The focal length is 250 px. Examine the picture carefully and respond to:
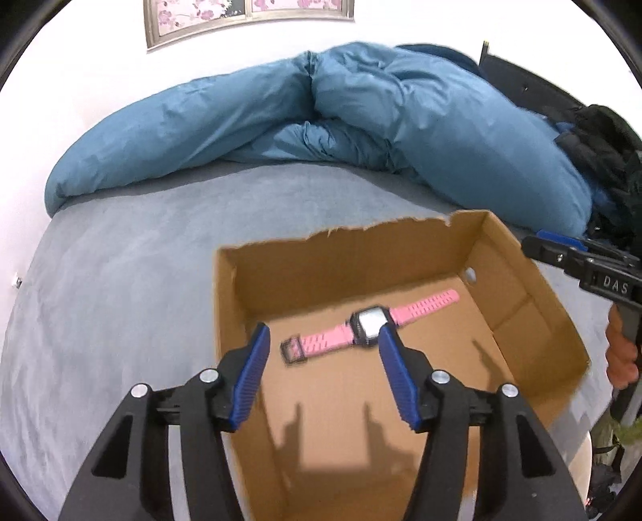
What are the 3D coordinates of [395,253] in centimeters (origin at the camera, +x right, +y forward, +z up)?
(7.8, 25.4, 1.8)

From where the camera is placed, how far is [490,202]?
36.6cm

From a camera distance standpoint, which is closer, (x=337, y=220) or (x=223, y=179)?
(x=337, y=220)

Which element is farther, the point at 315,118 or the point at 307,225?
the point at 315,118

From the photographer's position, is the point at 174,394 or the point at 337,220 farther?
the point at 337,220

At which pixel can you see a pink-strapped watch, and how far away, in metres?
[360, 326], 0.242 metres

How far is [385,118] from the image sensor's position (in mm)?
345

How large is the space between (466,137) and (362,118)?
18.5 cm

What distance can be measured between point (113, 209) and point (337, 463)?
23.98 inches

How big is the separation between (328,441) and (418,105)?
0.452 meters

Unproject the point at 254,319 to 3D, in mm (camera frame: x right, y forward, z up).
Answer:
(-72, 260, -52)

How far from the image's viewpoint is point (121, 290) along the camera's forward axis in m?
0.280

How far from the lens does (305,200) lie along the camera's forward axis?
0.418m

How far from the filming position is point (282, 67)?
384mm

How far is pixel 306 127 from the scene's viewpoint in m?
0.479

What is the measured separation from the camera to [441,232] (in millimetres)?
247

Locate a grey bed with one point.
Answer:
(121, 281)

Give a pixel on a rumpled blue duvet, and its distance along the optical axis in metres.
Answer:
(321,121), 0.484 metres

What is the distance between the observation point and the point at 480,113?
10.71 inches

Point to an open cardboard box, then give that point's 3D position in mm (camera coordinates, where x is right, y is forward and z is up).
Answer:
(354, 243), at (30, 227, 25)

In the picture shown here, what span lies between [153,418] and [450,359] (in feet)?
0.897
